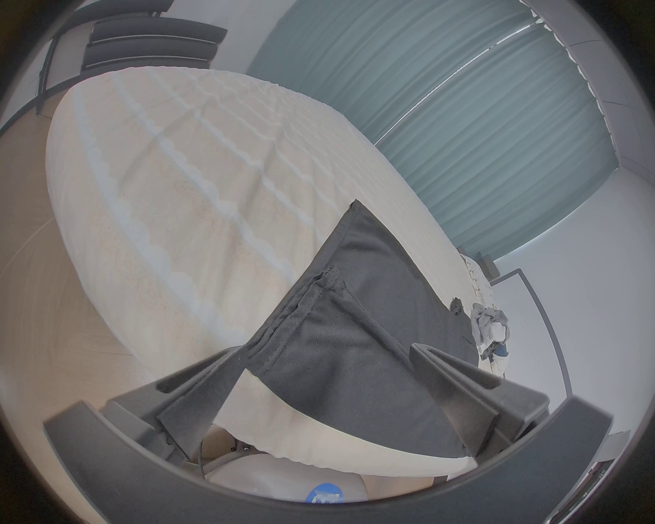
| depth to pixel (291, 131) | 321 mm |
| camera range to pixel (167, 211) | 109 mm |
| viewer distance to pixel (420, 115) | 1115 mm |
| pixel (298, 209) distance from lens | 217 mm |
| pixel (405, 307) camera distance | 260 mm |
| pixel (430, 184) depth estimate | 1421 mm |
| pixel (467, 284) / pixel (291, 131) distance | 1109 mm |
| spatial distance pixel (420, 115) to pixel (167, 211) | 1818 mm |
